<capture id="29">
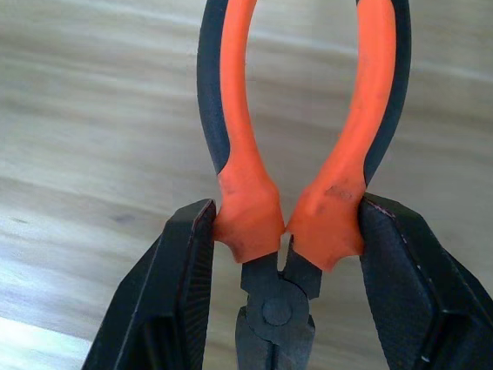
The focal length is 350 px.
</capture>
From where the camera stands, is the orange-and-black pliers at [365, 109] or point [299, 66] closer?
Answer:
The orange-and-black pliers at [365, 109]
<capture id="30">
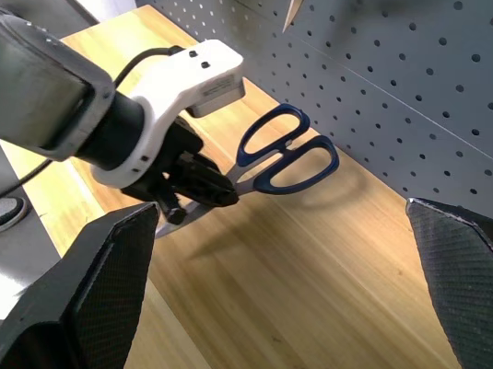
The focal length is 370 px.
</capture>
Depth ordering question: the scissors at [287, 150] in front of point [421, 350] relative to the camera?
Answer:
No
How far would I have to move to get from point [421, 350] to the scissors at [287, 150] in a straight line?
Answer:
Approximately 20.5 centimetres
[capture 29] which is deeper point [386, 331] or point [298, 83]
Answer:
Point [298, 83]
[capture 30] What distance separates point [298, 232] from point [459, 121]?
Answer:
Approximately 16.9 centimetres
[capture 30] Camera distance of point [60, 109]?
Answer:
Approximately 20.0 centimetres
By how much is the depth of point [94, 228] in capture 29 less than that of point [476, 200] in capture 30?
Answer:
15.1 centimetres
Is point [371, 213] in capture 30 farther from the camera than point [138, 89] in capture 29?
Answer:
Yes
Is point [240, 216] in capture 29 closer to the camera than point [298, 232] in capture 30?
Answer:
Yes
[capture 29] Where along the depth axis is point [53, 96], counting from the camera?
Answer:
Approximately 16.3 centimetres
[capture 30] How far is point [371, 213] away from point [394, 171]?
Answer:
Approximately 5.0 centimetres
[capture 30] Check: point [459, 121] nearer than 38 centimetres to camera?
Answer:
Yes
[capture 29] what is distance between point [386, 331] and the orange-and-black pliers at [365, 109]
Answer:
Approximately 5.2 centimetres
